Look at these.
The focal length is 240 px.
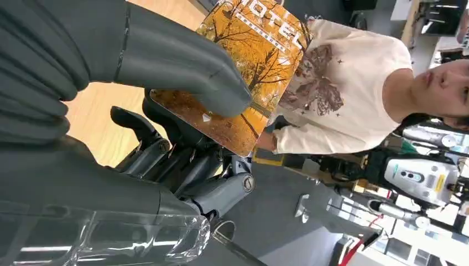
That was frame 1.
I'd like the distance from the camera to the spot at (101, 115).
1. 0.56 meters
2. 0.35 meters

2

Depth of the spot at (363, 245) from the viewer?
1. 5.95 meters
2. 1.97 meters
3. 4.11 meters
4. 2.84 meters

4

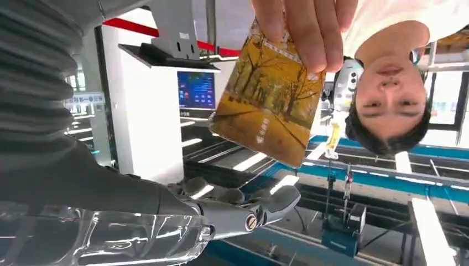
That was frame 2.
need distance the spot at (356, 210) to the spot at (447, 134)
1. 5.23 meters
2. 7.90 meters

1

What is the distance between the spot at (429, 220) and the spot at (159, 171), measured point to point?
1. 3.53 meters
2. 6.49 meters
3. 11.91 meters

1

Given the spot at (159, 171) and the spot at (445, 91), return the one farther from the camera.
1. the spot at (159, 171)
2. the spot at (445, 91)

2

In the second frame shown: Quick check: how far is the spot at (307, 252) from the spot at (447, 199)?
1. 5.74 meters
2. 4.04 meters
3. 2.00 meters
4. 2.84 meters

4

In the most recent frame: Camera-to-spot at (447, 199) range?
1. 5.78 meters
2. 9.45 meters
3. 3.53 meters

3

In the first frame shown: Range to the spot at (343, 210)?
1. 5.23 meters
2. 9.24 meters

1

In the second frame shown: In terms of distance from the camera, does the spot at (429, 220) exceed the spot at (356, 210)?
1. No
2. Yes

2

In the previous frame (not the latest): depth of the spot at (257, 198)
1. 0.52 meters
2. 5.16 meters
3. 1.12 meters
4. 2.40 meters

4

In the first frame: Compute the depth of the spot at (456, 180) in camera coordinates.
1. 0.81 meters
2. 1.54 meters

2

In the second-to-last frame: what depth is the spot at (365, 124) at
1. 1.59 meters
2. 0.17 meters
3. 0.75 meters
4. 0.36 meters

3

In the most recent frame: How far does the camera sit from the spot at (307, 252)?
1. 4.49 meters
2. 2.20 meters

2

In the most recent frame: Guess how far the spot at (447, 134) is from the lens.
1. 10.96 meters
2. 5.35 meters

2

